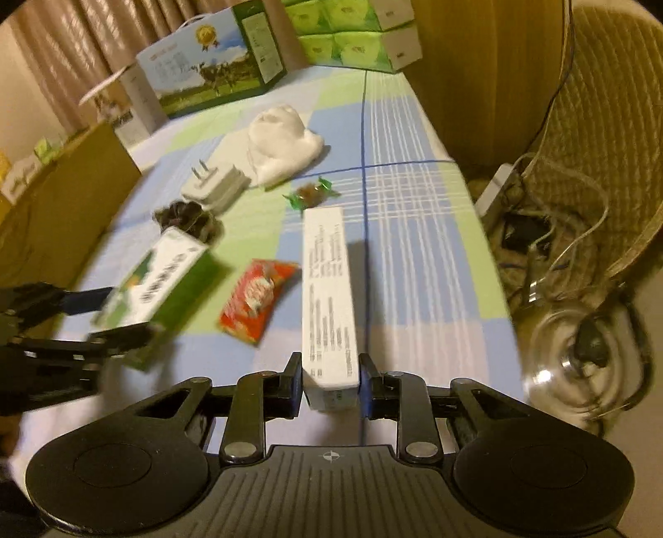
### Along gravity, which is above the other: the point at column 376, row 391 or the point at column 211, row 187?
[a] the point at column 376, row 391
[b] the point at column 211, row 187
a

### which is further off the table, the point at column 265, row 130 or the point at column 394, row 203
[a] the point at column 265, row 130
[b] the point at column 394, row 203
a

